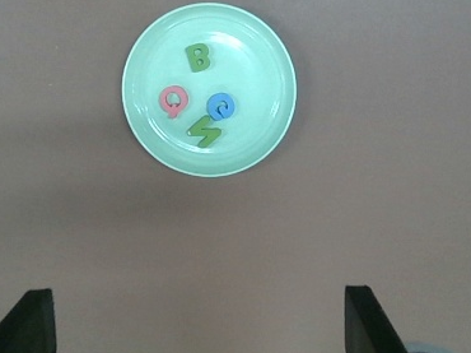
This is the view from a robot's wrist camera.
To be level with the mint green plate at x=208, y=50, the gripper must still advance 423 millimeters.
